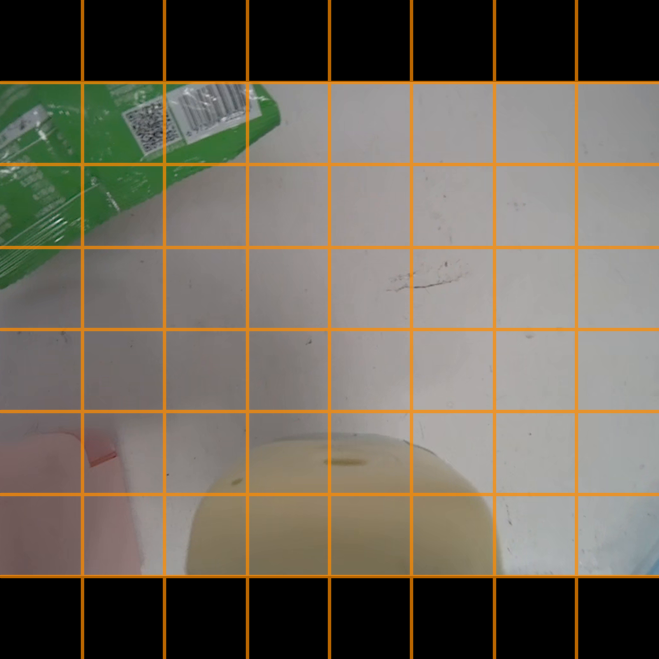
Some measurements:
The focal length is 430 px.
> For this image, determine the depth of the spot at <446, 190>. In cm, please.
21.7 cm
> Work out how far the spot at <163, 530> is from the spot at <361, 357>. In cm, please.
11.5 cm
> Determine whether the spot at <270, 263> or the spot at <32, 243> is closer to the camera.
the spot at <32, 243>
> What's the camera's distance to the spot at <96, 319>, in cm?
18.9 cm
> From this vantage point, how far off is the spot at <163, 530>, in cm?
18.2 cm
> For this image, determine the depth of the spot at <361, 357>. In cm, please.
20.2 cm
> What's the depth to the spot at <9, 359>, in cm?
18.3 cm
